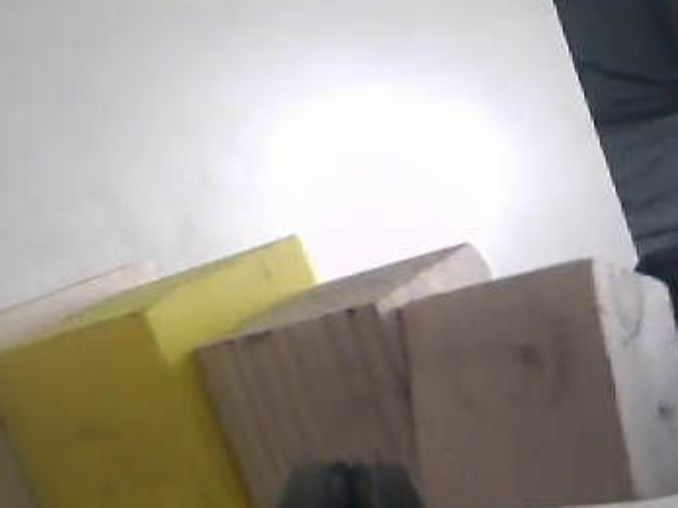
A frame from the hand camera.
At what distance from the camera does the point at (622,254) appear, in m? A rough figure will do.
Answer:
0.89 meters
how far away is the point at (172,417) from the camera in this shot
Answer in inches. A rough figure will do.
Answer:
8 inches
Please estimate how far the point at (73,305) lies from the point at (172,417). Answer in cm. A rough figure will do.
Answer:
8 centimeters
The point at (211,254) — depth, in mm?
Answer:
436 millimeters
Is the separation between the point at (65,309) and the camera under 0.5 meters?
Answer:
yes
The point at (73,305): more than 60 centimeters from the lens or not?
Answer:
no
